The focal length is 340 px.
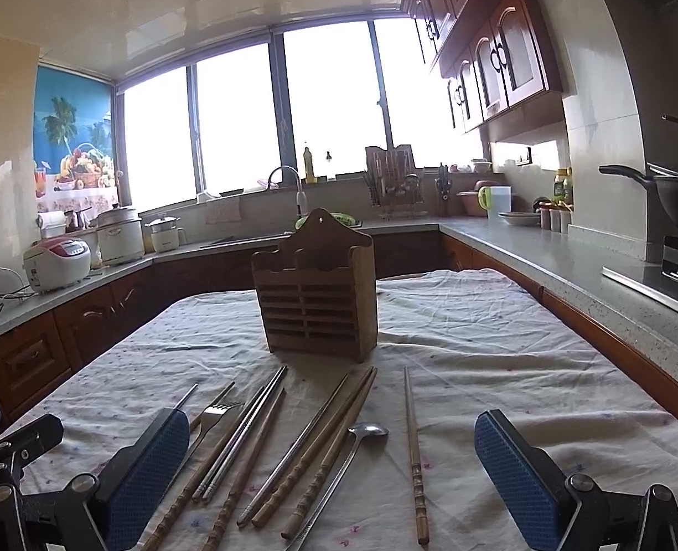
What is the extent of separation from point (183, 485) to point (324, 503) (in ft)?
0.366

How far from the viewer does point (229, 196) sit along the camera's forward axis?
1.914 m

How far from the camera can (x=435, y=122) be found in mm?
1912

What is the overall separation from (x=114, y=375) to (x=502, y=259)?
0.760 m

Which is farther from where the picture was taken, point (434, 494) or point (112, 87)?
point (112, 87)

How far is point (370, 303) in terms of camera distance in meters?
0.408

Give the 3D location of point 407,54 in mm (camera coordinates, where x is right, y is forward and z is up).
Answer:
(444, 1834, 1437)

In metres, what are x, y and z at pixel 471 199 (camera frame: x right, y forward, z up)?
(0.663, 1.592, 0.393)

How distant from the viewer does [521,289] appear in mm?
563

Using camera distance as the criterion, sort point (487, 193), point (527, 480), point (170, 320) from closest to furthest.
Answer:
1. point (527, 480)
2. point (170, 320)
3. point (487, 193)

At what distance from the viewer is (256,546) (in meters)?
0.150

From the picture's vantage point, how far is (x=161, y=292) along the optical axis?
153.6cm

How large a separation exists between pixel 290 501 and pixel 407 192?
1657 millimetres

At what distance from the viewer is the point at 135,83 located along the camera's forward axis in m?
1.886

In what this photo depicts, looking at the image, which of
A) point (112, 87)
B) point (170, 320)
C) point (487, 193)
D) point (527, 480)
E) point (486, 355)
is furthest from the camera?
point (112, 87)

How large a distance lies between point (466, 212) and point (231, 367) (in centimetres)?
159.9

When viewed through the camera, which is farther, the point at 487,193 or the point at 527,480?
the point at 487,193

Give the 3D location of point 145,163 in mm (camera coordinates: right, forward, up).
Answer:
(-1355, 2044, 832)

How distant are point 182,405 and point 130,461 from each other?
0.293 metres

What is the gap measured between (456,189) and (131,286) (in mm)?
1724

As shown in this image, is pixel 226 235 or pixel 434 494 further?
pixel 226 235

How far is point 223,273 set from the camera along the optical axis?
4.909 ft

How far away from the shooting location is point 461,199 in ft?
5.569
